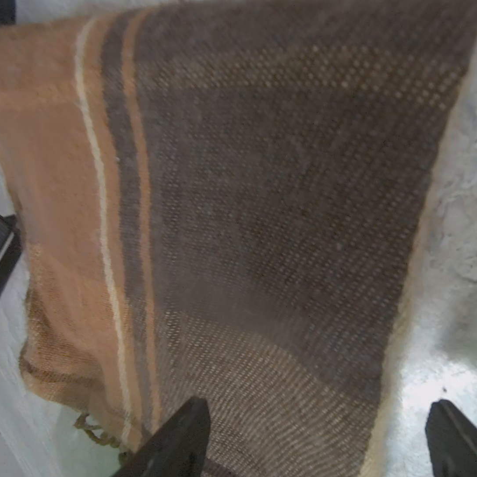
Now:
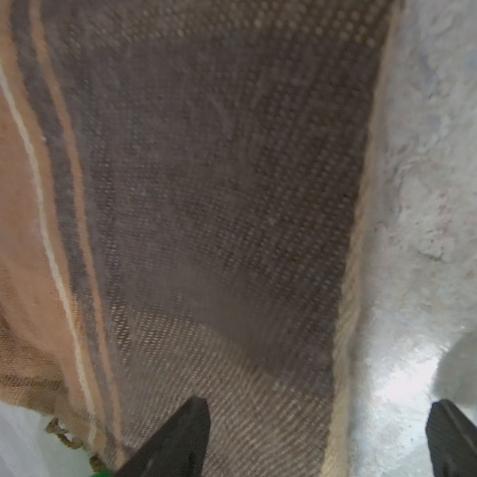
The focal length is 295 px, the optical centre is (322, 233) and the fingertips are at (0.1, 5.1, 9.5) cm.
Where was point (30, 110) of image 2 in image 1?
[107, 134]
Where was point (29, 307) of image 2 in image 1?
[73, 308]
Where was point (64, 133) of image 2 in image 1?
[138, 155]
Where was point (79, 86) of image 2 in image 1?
[161, 117]
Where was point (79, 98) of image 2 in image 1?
[159, 127]
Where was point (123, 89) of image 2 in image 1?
[204, 123]
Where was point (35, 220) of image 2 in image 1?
[96, 229]
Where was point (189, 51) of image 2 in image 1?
[274, 99]
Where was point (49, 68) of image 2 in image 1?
[134, 100]
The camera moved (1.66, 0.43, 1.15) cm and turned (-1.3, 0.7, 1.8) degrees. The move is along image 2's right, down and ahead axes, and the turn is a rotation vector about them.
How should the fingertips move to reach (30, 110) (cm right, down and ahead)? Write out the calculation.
In image 1: (107, 134)
Lens distortion: small
Corrected for the turn = (107, 134) rotated by (1.3, -0.7, -1.8) degrees = (97, 133)
Shift in x = 97 − 30 = 67 px
Pixels from centre = 97 − 322 = -225 px
Depth = (focal length × move right − pixels from centre × move ahead) ÷ shift = (295 × 1.66 − (-225) × 1.15) ÷ 67 = (489.7 − (-258.75)) ÷ 67 = 748.45 ÷ 67 = 11.2 cm
Right of the camera ≈ -11.1 cm
Down from the camera ≈ -4.4 cm
From the fingertips = (right, down, depth) − fingertips = (-11.1, -4.4, 11.2) − (0.1, 5.1, 9.5) = (-11.2, -9.5, 1.7) cm
Between the fingers? no
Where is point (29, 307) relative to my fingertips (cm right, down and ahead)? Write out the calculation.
In image 1: (73, 308)
Lens distortion: small
Corrected for the turn = (73, 308) rotated by (1.3, -0.7, -1.8) degrees = (71, 310)
Shift in x = 71 − 29 = 42 px
Pixels from centre = 71 − 322 = -251 px
Depth = (focal length × move right − pixels from centre × move ahead) ÷ shift = (295 × 1.66 − (-251) × 1.15) ÷ 42 = (489.7 − (-288.65)) ÷ 42 = 778.35 ÷ 42 = 18.5 cm
Right of the camera ≈ -18.4 cm
Down from the camera ≈ 4.3 cm
From the fingertips = (right, down, depth) − fingertips = (-18.4, 4.3, 18.5) − (0.1, 5.1, 9.5) = (-18.5, -0.8, 9.0) cm
Between the fingers? no
